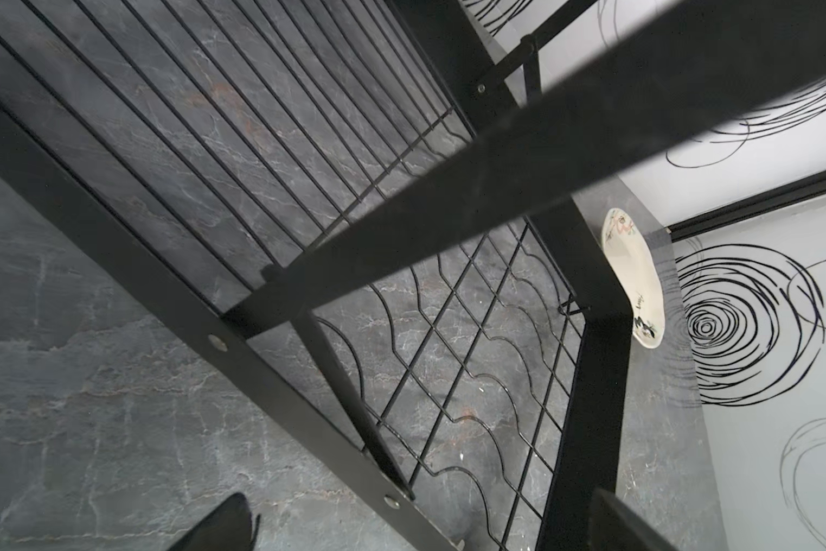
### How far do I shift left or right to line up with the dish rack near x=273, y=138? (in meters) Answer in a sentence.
The left/right gap between the gripper fingers and the dish rack near x=273, y=138 measures 0.088 meters left.

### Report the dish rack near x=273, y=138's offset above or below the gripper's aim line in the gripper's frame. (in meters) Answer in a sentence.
The TCP, moving up or down in gripper coordinates to center on the dish rack near x=273, y=138, needs to go 0.071 meters up.

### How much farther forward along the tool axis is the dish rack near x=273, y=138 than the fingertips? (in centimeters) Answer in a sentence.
The remaining forward travel before the fingers are even with the dish rack near x=273, y=138 is 17.8 centimeters.

